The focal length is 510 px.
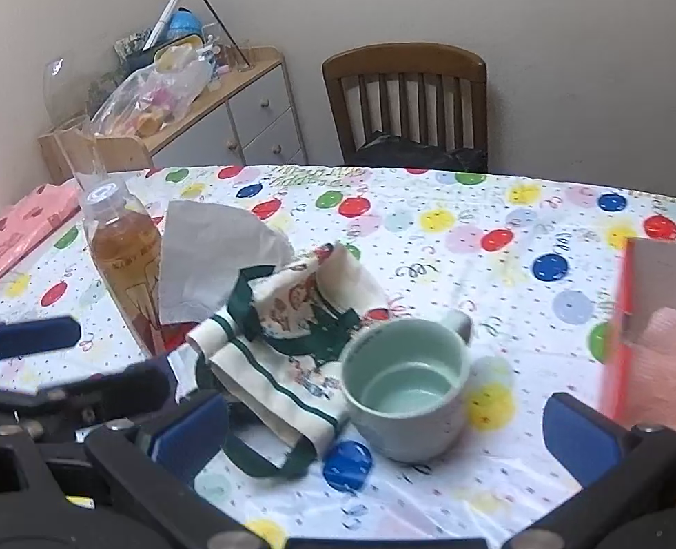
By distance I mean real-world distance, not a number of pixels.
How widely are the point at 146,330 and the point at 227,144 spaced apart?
0.797 meters

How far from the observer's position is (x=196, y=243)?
16.28 inches

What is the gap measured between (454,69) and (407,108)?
0.204 meters

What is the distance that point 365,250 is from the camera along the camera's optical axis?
564 millimetres

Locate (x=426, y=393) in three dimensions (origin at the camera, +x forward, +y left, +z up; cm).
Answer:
(38.0, -6.7, -9.1)

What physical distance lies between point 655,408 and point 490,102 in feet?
3.571

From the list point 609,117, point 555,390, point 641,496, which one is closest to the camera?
point 641,496

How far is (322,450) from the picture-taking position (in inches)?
14.10

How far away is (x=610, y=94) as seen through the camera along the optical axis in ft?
3.507

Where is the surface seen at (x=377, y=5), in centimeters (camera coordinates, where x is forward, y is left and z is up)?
(115.7, -8.7, 67.0)

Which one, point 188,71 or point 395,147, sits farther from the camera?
point 395,147

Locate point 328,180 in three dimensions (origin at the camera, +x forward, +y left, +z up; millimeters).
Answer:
(713, 15, 131)

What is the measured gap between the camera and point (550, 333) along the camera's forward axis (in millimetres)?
416

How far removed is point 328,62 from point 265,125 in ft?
0.760

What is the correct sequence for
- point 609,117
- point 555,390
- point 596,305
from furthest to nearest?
point 609,117 > point 596,305 > point 555,390

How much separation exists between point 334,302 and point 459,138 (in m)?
0.892

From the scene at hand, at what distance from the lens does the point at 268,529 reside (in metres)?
0.327

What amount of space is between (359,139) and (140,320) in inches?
42.78

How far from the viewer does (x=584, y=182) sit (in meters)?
1.238

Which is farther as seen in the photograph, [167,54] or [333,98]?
[333,98]

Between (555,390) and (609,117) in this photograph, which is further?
(609,117)

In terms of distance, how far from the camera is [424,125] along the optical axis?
128.9 centimetres

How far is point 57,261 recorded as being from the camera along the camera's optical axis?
71.3cm
